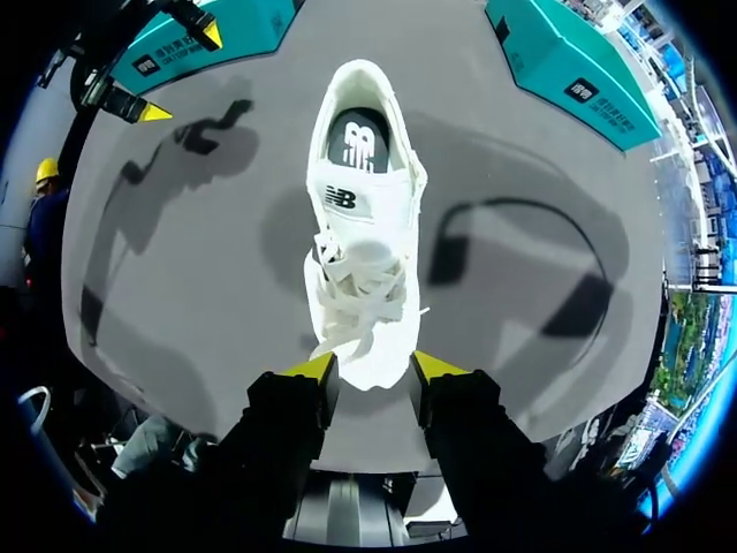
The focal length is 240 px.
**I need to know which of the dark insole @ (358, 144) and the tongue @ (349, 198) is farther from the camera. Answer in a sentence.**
Of the dark insole @ (358, 144) and the tongue @ (349, 198), the one farther from the camera is the dark insole.

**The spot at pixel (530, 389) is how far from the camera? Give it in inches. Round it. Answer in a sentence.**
The distance between the lens and the spot at pixel (530, 389) is 11 in.

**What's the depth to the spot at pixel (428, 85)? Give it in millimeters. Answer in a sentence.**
The spot at pixel (428, 85) lies at roughly 267 mm from the camera.

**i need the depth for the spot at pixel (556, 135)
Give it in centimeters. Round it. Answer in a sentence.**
Looking through the camera, the spot at pixel (556, 135) is about 28 cm away.

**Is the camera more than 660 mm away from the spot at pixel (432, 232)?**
No

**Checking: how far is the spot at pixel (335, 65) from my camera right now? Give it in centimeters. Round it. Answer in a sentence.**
Relative to the camera, the spot at pixel (335, 65) sits at a depth of 26 cm.

